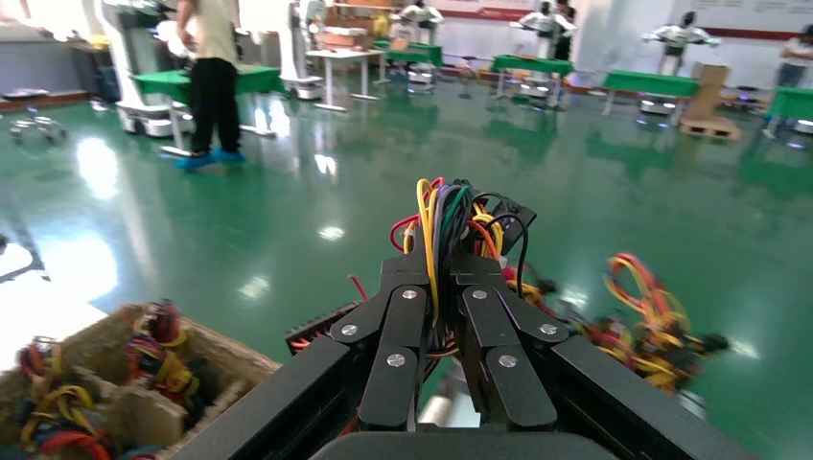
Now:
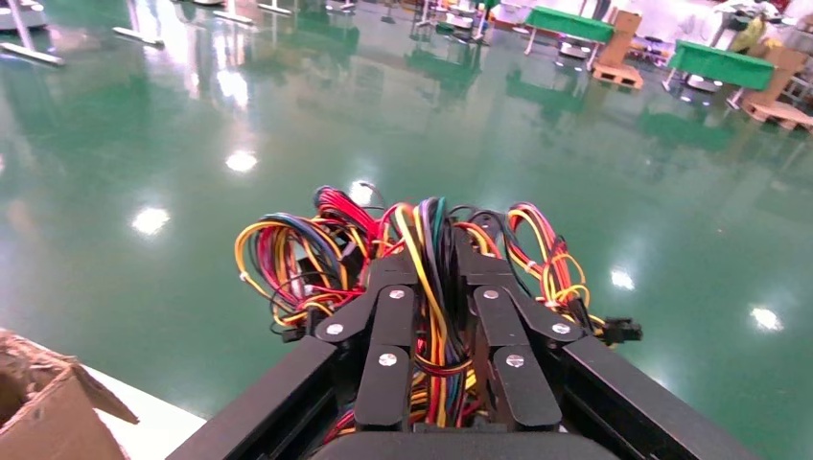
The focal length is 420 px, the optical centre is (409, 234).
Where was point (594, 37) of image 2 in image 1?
[678, 93]
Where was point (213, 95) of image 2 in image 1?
[311, 175]
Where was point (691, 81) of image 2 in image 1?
[799, 127]
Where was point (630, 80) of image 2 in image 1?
[724, 131]
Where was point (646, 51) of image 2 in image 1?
[740, 100]
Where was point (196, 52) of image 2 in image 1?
[299, 139]
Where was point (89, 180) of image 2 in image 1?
[217, 252]
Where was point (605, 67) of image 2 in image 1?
[693, 121]
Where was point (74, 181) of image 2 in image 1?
[205, 253]
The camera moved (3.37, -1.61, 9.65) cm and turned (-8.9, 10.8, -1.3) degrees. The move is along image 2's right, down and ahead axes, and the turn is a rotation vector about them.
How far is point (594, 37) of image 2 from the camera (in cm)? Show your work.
Match in image 1: (678, 93)
Lens distortion: small
Without the rotation = (678, 93) rotated by (8.9, -10.8, 1.3) degrees = (593, 39)
Parallax in y = 39 − 37 = 2 px, too small to triangulate
Depth ≈ 592.8 cm
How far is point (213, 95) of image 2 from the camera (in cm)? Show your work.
Match in image 1: (311, 175)
Lens distortion: small
Without the rotation = (311, 175) rotated by (8.9, -10.8, 1.3) degrees = (219, 96)
Parallax in x = 219 − 213 = 6 px, too small to triangulate
Depth ≈ 292.4 cm
